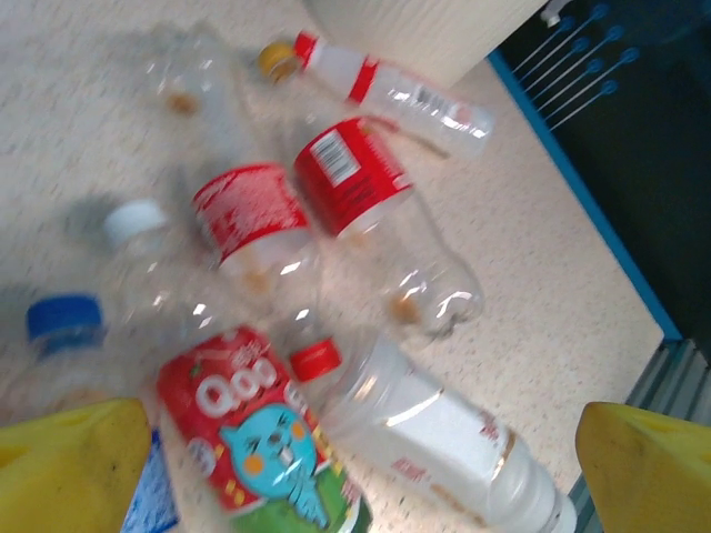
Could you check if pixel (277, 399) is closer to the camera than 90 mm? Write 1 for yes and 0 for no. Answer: 0
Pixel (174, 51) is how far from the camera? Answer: about 335 mm
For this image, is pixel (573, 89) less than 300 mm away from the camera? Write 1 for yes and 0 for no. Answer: 0
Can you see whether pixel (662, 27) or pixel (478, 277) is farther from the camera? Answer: pixel (662, 27)
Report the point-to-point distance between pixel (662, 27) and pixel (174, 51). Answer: about 580 mm
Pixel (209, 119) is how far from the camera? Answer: about 327 mm
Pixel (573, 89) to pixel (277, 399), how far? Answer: about 641 mm
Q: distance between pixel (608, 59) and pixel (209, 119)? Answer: about 554 mm
